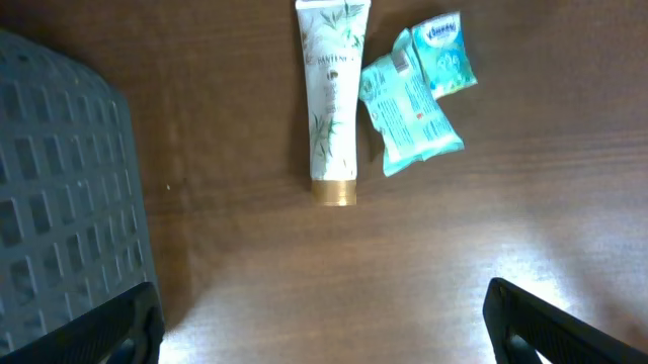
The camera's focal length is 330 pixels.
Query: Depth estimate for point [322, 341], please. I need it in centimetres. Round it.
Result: Approximately 41 centimetres.
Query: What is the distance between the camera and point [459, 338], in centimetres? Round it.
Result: That's 41 centimetres.
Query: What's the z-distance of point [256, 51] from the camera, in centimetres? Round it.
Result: Its depth is about 35 centimetres.
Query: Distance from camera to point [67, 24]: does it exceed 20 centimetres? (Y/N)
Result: Y
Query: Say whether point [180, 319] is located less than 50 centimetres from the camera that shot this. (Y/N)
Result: Y
